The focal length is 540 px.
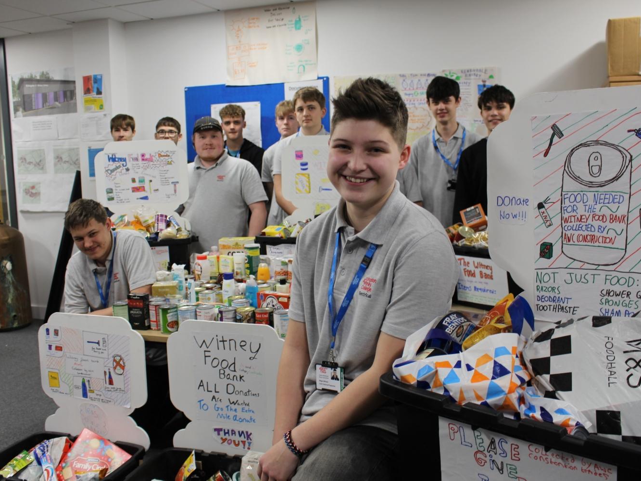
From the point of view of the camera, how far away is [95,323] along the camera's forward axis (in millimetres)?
2245

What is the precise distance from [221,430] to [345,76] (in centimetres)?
333

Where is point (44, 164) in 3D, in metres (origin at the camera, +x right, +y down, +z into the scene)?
(-2.77, -0.76, 5.52)

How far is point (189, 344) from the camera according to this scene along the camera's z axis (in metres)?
2.09

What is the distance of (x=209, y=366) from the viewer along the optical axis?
2.07 metres

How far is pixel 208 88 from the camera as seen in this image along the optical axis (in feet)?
16.5

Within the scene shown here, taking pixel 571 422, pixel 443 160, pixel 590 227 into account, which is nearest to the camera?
pixel 571 422

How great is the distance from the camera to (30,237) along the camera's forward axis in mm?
5648

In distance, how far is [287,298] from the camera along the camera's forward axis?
2.25 metres

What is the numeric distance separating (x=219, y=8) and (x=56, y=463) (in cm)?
390

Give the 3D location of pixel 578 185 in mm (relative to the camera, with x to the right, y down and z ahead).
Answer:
(505, -108, 1048)

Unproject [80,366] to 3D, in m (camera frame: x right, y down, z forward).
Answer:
(-1.01, 0.53, 2.30)

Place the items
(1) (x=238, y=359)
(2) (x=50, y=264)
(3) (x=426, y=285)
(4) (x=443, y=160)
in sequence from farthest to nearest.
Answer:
(2) (x=50, y=264), (4) (x=443, y=160), (1) (x=238, y=359), (3) (x=426, y=285)

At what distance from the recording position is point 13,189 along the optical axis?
5.70m

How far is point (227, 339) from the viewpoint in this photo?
2029 mm

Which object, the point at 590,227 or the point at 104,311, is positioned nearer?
the point at 590,227

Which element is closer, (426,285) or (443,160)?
(426,285)

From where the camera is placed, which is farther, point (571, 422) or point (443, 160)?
point (443, 160)

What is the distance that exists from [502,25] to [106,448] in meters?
3.87

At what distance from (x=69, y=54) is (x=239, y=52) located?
70.0 inches

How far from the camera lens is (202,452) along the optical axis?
210cm

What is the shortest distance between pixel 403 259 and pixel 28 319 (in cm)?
512

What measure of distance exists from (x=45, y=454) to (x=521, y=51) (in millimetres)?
3978
